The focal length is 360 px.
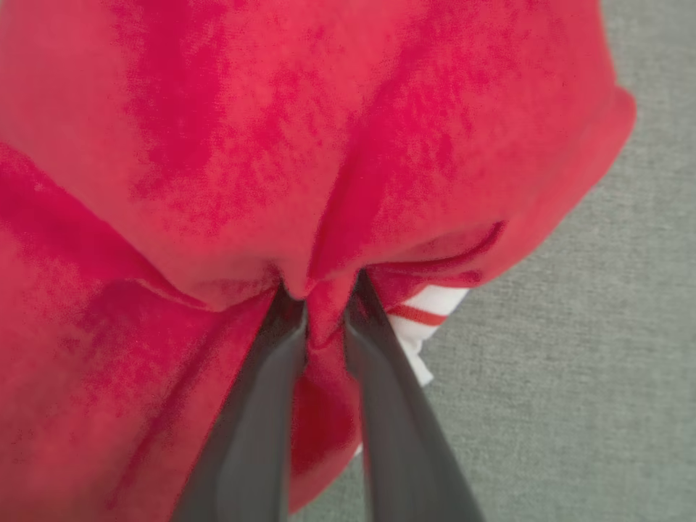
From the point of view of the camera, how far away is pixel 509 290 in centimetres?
11.1

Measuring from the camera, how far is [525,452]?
11.0cm

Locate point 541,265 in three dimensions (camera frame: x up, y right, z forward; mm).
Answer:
(-1, 58, 112)

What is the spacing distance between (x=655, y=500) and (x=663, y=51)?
0.141m

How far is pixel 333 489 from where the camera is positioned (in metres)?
0.108

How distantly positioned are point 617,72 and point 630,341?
0.084 metres

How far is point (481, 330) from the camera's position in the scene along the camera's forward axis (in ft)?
0.363

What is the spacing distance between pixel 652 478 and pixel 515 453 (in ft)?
0.139

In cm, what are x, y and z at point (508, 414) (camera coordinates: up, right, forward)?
(-4.5, 4.7, 11.0)

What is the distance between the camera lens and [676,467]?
11.1 cm

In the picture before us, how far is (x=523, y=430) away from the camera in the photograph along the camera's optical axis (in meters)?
0.110

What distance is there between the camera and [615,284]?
0.368 feet

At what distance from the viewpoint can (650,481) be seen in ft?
0.365

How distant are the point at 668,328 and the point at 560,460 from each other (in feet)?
0.168

